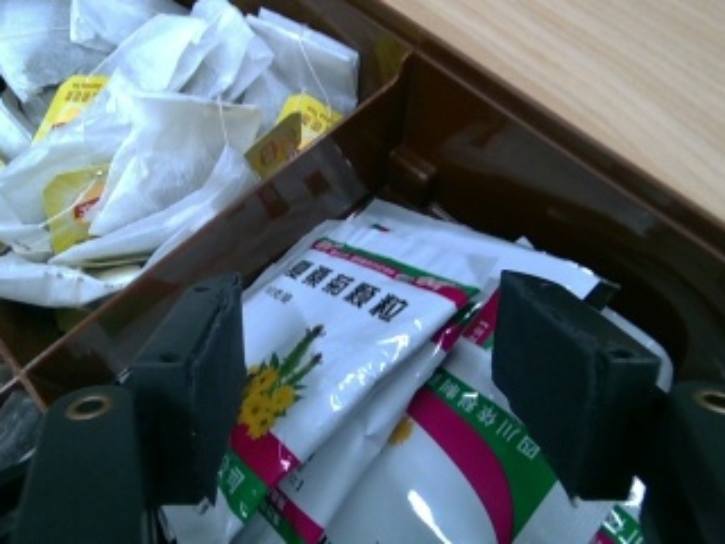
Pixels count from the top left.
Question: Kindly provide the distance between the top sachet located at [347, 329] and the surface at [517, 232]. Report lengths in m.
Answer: 0.071 metres.

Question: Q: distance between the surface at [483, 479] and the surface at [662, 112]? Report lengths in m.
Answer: 0.175 metres.

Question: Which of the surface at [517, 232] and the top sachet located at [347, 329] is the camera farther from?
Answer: The surface at [517, 232].

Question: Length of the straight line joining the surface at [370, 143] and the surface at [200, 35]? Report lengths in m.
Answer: 0.059 metres.

